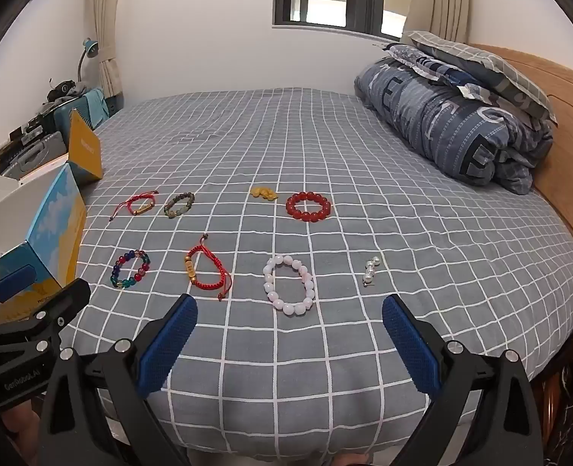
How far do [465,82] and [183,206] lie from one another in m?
0.74

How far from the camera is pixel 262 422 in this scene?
148 millimetres

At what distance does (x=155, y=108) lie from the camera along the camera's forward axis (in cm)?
95.8

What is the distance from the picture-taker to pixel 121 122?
34.88 inches

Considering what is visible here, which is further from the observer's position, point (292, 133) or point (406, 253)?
point (292, 133)

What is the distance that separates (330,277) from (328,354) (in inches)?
3.93

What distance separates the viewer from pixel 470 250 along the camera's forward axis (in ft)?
0.98

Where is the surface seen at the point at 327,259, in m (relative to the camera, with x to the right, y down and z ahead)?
(0.053, 0.034, 0.298)

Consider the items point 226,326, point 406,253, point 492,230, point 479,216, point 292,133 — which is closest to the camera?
point 226,326

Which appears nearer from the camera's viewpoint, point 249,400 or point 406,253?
point 249,400

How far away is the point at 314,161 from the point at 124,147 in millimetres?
689

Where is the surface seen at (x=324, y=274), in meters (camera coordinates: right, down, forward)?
(0.047, 0.050, 0.281)

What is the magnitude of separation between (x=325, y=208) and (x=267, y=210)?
0.09 meters

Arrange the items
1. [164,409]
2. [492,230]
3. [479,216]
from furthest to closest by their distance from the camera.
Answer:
[479,216] > [492,230] > [164,409]

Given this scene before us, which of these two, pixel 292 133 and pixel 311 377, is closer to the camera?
pixel 311 377

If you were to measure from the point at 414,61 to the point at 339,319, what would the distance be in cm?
90.9

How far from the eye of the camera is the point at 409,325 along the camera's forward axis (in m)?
0.08

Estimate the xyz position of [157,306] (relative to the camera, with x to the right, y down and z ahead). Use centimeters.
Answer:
(-14.6, 8.3, 22.5)

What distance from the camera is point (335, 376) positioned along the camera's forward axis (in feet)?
0.59

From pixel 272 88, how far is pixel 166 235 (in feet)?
3.63

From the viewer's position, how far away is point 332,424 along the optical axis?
0.15 m

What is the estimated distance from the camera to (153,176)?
471 millimetres

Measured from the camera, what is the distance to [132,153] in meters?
0.61
